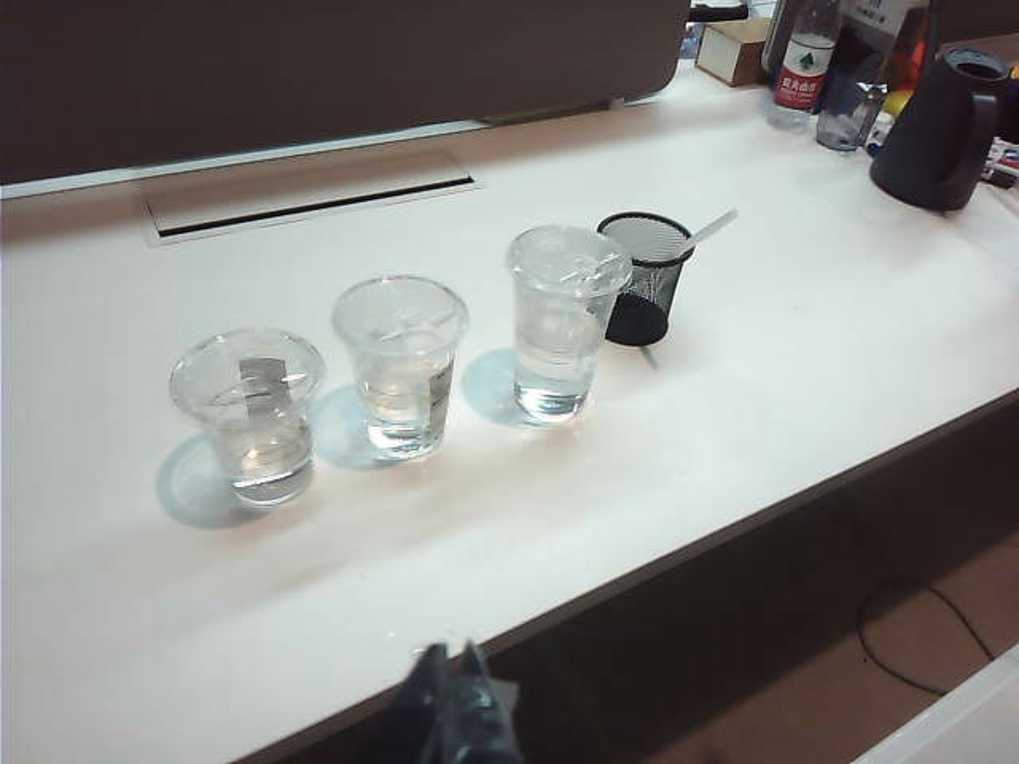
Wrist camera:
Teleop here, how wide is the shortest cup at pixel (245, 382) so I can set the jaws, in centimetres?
8.7cm

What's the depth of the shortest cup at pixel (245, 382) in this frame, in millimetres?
482mm

